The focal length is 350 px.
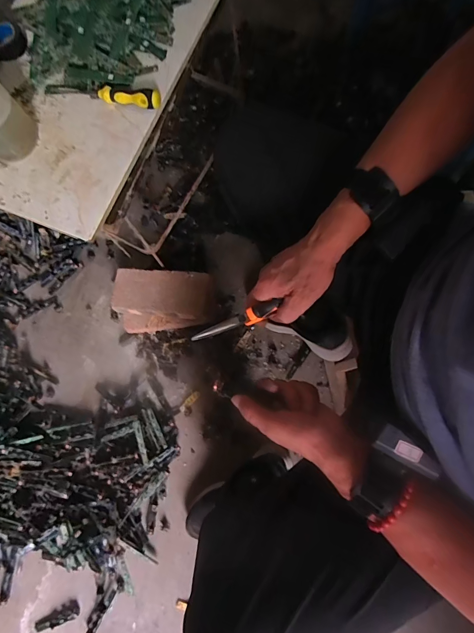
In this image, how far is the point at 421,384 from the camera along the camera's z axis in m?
0.32

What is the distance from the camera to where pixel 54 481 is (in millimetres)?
757

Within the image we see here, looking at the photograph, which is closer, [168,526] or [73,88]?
[73,88]

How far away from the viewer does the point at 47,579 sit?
2.380ft

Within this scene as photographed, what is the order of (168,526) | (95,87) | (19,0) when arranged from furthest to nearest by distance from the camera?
(168,526) > (19,0) > (95,87)

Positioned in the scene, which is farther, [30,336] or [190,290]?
[30,336]

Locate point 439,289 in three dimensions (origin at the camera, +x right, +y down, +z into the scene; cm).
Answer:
(19.4, -2.4, 33.4)

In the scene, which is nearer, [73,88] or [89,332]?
[73,88]

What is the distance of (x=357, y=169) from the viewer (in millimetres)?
358

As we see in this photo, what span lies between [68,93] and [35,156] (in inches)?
3.89

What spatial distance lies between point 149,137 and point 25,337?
63.0cm

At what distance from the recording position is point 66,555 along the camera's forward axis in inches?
27.39

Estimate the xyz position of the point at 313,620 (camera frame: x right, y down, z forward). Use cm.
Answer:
(6.5, 25.7, 28.1)

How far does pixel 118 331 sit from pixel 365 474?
0.69m

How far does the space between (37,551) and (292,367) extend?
670mm

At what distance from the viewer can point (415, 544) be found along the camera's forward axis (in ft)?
0.98

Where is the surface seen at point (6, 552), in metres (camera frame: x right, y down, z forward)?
(-0.491, 0.507, 0.731)

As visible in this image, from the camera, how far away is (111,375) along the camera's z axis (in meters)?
0.82

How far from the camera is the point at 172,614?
2.283ft

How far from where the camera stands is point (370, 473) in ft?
1.05

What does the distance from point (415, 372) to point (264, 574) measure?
9.07 inches

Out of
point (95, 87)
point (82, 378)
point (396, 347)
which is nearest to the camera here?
point (396, 347)

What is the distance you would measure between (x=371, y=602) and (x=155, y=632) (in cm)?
62.3
